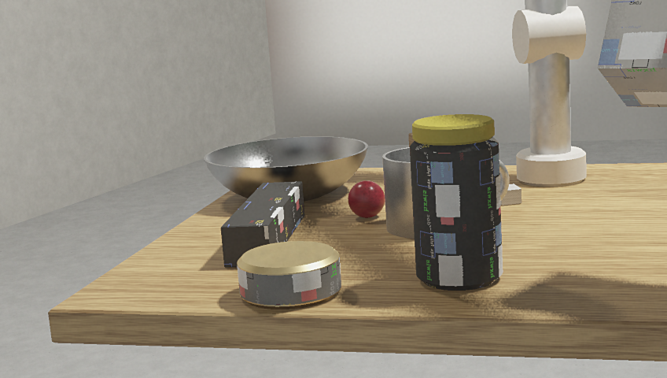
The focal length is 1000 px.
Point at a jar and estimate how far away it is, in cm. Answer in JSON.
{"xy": [456, 201], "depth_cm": 79.6}
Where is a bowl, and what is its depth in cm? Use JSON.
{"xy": [287, 154], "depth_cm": 128.8}
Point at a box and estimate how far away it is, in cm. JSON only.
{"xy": [263, 220], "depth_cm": 93.3}
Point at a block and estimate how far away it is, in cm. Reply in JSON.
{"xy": [512, 196], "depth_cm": 108.5}
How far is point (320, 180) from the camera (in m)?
1.128
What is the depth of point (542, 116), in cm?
115.9
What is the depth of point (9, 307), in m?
3.249
